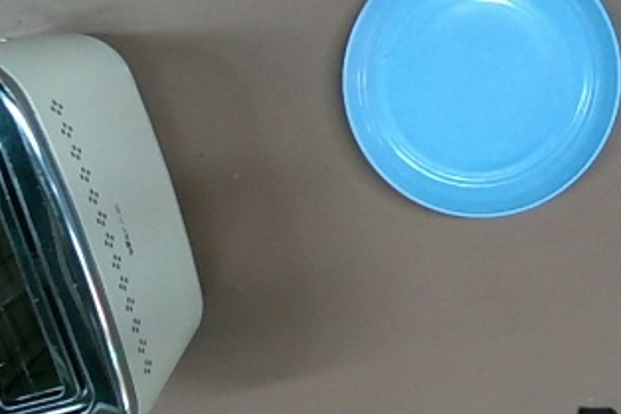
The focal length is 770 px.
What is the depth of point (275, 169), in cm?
57.9
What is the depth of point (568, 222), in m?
0.59
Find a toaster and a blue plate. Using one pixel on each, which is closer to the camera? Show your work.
Toaster: pixel (8, 153), depth ≈ 39.0 cm
Blue plate: pixel (483, 58), depth ≈ 55.8 cm
Comparison: 39.0 < 55.8
Answer: toaster
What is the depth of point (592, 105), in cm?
56.1
